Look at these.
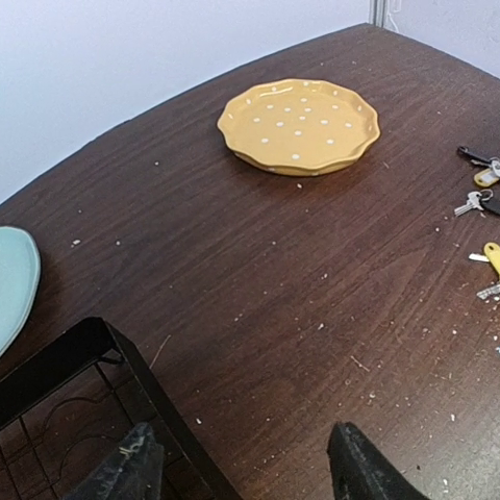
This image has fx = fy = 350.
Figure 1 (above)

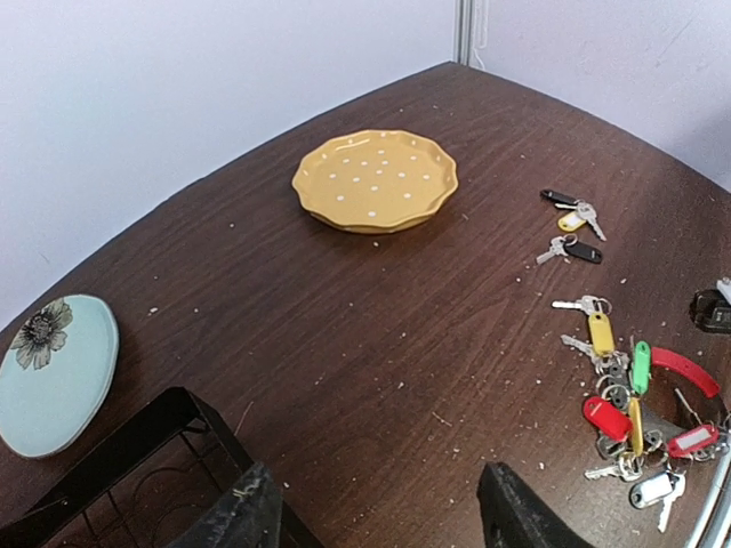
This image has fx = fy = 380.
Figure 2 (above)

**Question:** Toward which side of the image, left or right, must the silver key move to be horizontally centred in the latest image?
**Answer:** Left

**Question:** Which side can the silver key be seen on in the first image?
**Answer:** Right

